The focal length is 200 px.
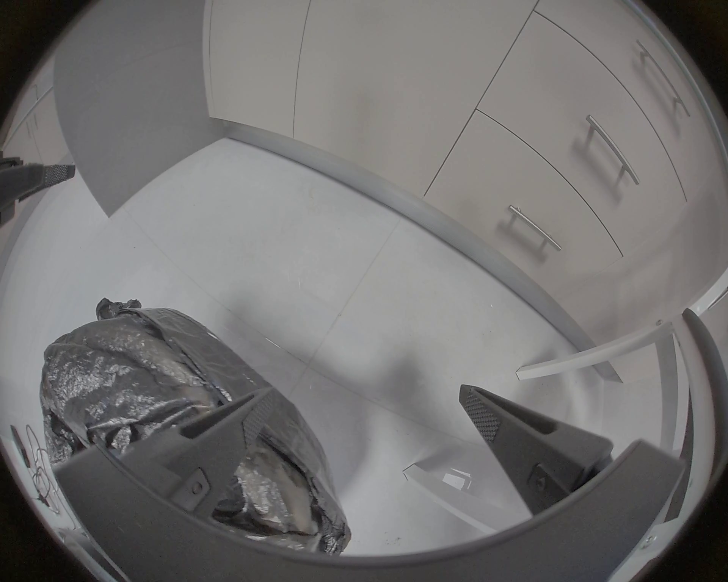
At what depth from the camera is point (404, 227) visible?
52.1 centimetres

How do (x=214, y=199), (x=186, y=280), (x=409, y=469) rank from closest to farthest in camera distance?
(x=409, y=469) → (x=186, y=280) → (x=214, y=199)

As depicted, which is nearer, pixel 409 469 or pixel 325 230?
pixel 409 469

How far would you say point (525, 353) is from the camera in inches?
17.41

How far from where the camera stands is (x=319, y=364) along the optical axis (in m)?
0.319

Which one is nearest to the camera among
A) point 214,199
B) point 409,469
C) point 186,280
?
point 409,469

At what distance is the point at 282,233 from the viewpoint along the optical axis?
0.416 meters

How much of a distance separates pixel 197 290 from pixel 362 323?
33.3 cm

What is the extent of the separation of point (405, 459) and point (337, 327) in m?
0.271

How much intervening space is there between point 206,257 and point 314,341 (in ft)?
0.966

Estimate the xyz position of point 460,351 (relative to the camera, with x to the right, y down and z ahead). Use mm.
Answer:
(214, 133, 397)

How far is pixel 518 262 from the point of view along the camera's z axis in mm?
404

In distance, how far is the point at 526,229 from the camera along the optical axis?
1.106 feet

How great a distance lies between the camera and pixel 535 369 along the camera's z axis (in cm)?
35.5

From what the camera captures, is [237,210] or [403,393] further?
[237,210]

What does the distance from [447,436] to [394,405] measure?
13.3 cm

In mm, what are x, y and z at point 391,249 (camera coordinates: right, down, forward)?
(69, -104, 474)

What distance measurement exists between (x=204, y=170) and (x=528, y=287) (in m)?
1.062

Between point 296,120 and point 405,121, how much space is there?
280mm

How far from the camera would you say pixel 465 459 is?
0.292 metres

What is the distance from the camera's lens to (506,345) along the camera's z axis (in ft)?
1.433

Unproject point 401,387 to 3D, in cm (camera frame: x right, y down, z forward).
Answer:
(6.9, 17.5, 33.5)
